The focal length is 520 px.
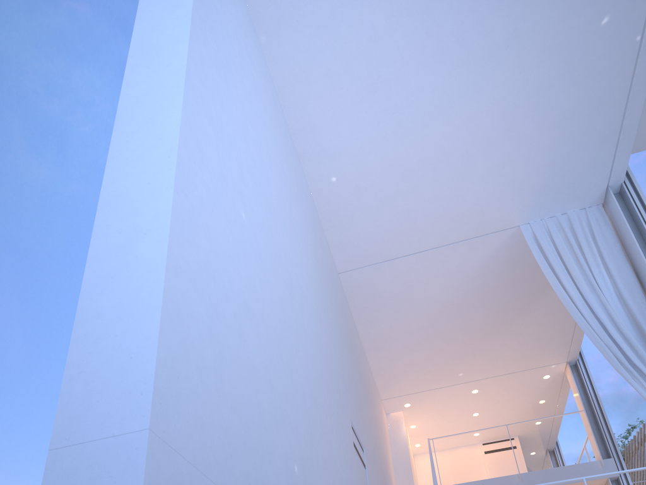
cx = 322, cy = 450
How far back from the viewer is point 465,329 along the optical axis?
14.0 ft

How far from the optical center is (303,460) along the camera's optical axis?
5.75 feet

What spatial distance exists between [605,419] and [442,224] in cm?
232

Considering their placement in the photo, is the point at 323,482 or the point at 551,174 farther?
the point at 551,174

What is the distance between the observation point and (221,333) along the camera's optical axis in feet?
4.03

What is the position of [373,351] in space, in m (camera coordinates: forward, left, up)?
(4.45, -0.44, 0.86)

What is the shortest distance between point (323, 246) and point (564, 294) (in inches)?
57.6

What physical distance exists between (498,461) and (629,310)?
10.3ft

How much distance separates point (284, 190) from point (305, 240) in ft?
1.02

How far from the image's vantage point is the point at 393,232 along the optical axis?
3.38 meters

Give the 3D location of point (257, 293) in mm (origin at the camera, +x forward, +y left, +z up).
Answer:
(1579, 201, 478)

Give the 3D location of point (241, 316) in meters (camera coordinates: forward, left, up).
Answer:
(1.40, 0.22, 0.36)

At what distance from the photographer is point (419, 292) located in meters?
3.86

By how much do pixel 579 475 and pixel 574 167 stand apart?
234 cm

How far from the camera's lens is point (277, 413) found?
1.56 meters

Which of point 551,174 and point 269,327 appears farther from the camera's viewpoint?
point 551,174

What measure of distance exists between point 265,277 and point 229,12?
1062 mm

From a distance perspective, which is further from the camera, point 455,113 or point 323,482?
point 455,113

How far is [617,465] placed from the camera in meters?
4.26

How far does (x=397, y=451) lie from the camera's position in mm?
5162

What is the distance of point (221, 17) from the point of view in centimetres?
179

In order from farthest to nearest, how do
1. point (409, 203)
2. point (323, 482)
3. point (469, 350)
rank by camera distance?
point (469, 350), point (409, 203), point (323, 482)

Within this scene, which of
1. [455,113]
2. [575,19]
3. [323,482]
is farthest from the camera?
[455,113]
